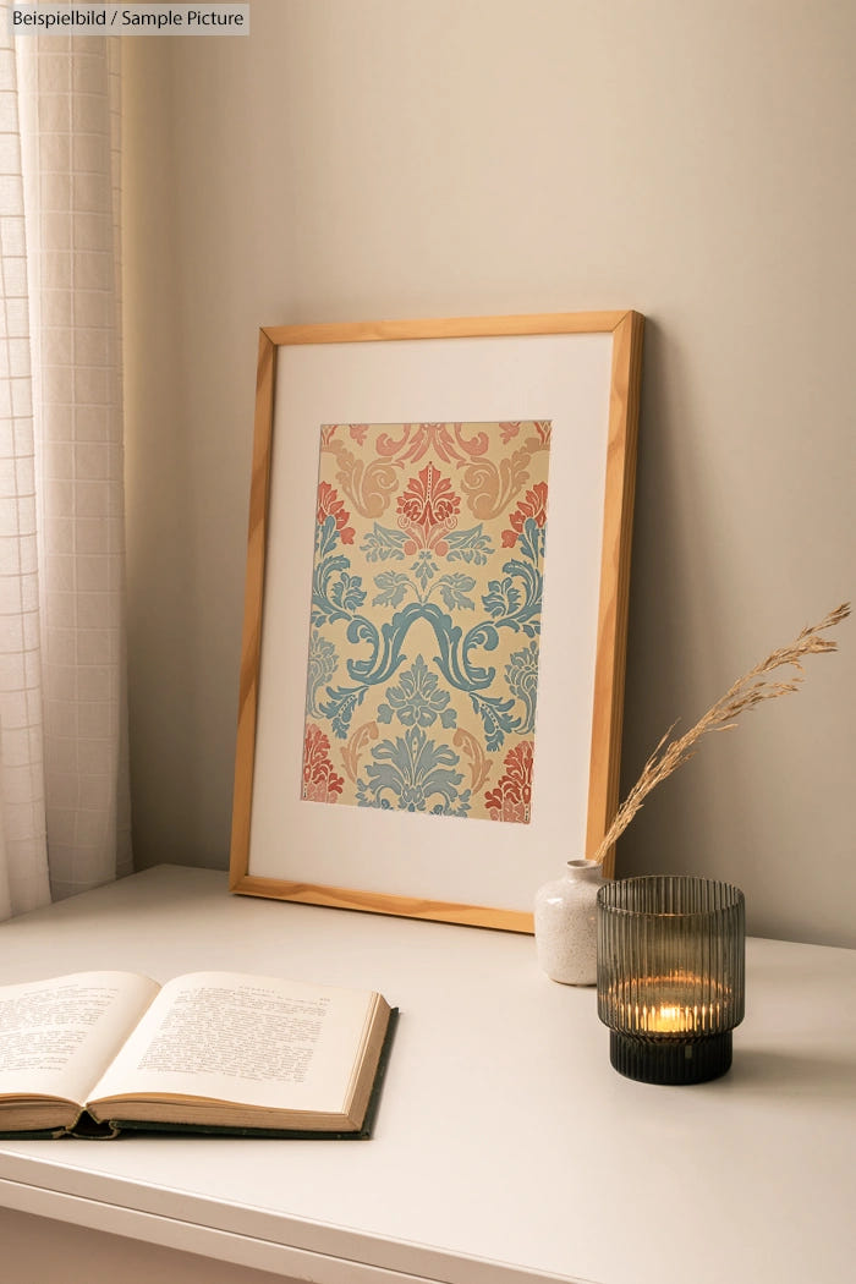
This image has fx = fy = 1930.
Operator: Guess how far the white ceramic vase is from the lens. Roughly is fine.
Robot: Depth: 1.2 m.
Operator: Would the point at (163, 42) be more than 0.8 m from the camera in this shot?
Robot: yes
Operator: Along the viewing direction, how far away is the wooden picture frame? Roughly is fine.
Robot: Its depth is about 1.3 m.
Operator: Would the point at (724, 268) be farther from the viewpoint than the ribbed glass candle holder?
Robot: yes
Operator: How far back from the lens is the book page at (245, 1044)? Roughly is fine.
Robot: The depth is 1.1 m.
Operator: Distance from camera: which is greater, the point at (306, 1064) or the point at (492, 158)?
Robot: The point at (492, 158) is further away.
